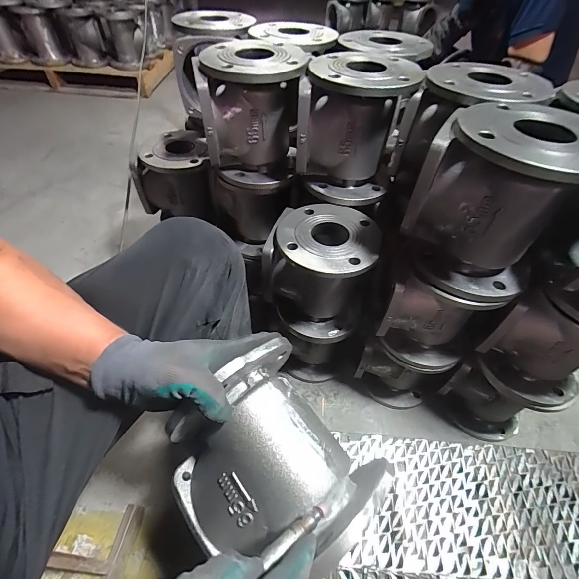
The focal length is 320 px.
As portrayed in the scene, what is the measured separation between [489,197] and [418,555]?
462mm

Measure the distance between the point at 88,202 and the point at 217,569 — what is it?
1.427 metres

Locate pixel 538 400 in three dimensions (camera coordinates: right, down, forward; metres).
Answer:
(0.423, 0.189, 0.538)

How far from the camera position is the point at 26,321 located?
0.311m

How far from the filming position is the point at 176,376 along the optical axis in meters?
0.287

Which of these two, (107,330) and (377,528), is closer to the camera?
(107,330)

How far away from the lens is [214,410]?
0.299 m

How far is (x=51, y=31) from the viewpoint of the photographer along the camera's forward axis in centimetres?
180.3

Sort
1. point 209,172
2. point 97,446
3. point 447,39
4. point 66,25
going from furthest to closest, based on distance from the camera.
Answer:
1. point 66,25
2. point 447,39
3. point 209,172
4. point 97,446

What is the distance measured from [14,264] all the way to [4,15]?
8.039ft

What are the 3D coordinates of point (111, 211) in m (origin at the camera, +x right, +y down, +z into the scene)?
(-0.704, -0.308, 1.256)

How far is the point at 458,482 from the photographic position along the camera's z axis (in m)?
0.467

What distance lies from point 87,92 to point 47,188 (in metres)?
1.072

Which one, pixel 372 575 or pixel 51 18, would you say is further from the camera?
pixel 51 18

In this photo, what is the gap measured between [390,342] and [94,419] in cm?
47.8

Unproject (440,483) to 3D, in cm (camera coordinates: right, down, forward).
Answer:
(22.1, 28.5, 46.5)

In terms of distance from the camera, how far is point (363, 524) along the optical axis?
1.414 feet

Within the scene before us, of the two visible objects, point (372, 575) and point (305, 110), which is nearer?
point (372, 575)

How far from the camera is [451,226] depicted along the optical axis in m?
0.421

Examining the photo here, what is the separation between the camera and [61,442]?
340mm

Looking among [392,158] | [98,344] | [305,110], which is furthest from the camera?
[392,158]

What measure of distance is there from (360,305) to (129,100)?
2.030m

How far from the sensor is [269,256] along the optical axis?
0.531 meters
